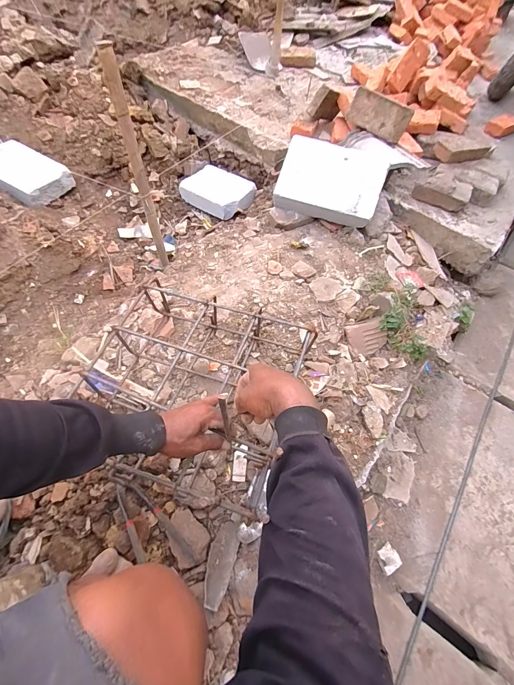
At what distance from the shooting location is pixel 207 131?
4.568 ft

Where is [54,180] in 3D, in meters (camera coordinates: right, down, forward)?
(-0.826, -0.660, 1.238)

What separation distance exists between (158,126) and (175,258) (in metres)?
0.90

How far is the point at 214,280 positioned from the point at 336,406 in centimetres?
50.1

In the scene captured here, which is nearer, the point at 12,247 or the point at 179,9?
the point at 12,247

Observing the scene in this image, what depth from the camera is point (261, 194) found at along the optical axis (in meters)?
1.31

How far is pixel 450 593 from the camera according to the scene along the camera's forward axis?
68.5cm

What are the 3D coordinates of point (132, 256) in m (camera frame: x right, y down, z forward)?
(-0.505, -0.348, 1.235)

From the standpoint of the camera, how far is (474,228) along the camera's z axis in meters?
1.06

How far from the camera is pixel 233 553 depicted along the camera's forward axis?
56.9 centimetres

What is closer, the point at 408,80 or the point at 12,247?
the point at 12,247

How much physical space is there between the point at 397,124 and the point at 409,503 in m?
1.22

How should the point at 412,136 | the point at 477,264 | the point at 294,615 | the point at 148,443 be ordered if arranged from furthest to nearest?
the point at 412,136, the point at 477,264, the point at 148,443, the point at 294,615

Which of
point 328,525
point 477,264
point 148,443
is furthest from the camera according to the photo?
point 477,264

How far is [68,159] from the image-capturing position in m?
1.32

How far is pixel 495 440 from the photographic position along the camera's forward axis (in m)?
0.88

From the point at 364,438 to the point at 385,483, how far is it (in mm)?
172

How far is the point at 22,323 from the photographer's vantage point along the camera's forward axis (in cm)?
103.2

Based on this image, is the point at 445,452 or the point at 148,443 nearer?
the point at 148,443

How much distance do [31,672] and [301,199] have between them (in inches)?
41.19

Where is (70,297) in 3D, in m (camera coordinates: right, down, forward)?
(-0.671, -0.164, 1.097)

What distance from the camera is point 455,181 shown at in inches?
42.64

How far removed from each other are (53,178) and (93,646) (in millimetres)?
1547
